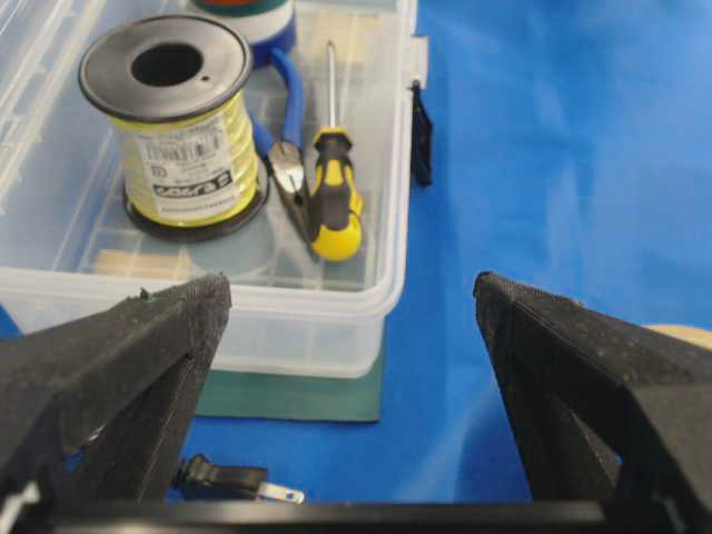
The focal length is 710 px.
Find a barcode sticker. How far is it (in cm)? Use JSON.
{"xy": [189, 171], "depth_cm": 33.7}
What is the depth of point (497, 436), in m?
0.318
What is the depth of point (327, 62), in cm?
46.3
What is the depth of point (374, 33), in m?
0.487
